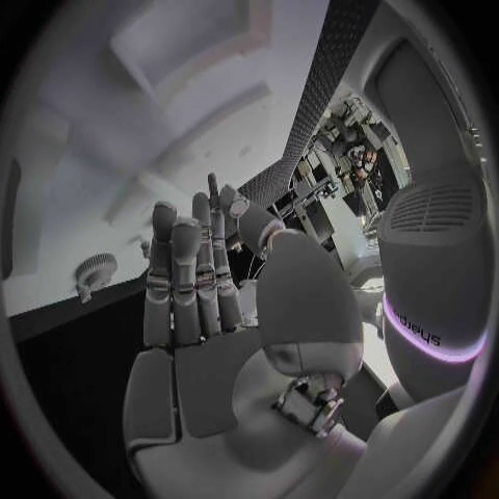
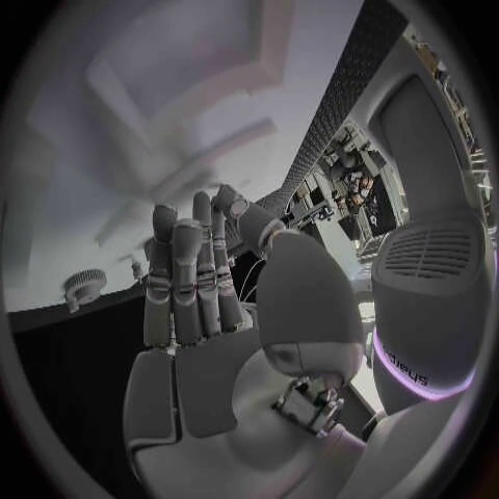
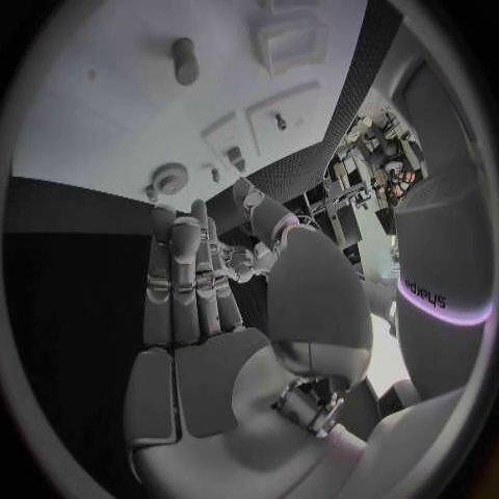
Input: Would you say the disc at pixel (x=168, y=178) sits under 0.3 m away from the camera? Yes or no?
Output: yes
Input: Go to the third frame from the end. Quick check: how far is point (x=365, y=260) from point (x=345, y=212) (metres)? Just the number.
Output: 1.18
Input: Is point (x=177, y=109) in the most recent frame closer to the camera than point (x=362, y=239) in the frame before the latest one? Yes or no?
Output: yes
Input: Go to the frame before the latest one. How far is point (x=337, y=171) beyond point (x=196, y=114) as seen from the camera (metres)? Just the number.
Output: 1.87
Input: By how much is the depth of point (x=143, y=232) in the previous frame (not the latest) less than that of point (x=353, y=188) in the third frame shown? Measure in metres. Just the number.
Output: 0.90
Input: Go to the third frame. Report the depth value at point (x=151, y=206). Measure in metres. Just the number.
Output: 0.25
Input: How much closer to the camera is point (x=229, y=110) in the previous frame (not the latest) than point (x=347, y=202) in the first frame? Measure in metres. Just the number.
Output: 2.59
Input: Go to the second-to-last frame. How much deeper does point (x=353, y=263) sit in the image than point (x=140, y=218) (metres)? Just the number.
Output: 3.06
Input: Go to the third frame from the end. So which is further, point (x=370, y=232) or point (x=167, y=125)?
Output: point (x=370, y=232)
